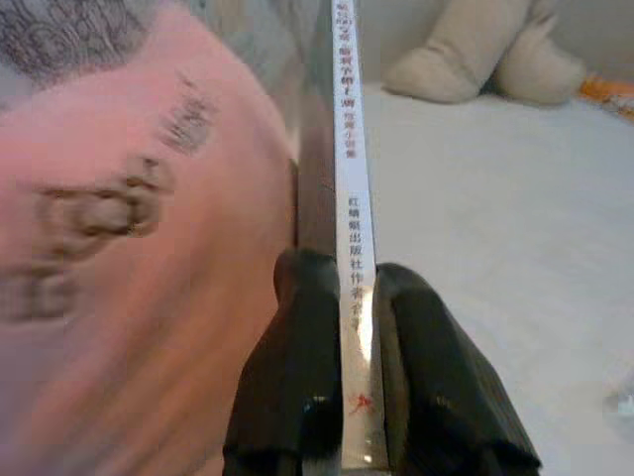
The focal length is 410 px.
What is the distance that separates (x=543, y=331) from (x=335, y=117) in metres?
0.353

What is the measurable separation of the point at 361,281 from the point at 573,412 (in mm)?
306

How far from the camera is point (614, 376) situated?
0.335 m

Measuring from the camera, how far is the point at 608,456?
10.93 inches

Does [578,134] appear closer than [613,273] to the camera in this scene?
No

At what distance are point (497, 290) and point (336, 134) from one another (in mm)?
370

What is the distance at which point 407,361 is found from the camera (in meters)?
0.066

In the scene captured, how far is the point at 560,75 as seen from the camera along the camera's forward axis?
0.971 meters

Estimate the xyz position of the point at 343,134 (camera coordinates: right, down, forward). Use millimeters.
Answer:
(7, -29, 113)

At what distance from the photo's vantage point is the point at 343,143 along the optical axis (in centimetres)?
11.1

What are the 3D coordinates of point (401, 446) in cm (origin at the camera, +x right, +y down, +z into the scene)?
(1.4, 3.4, 6.6)

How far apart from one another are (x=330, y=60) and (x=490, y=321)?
33.1cm

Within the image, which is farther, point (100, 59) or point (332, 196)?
point (100, 59)

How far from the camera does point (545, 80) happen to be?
0.975 m

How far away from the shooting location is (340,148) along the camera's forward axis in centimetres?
11.1

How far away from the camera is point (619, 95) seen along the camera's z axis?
3.501 ft

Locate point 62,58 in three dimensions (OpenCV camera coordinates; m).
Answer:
(-0.155, -0.109, 0.241)

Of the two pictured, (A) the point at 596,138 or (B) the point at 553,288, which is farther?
(A) the point at 596,138

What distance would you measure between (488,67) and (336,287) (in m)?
1.092

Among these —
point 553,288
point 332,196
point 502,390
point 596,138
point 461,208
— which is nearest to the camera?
point 502,390

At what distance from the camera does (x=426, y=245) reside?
486 mm

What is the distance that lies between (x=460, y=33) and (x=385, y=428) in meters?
1.091

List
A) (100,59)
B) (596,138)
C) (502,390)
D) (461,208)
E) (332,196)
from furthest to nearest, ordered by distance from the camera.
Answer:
(596,138) > (461,208) > (100,59) > (332,196) > (502,390)
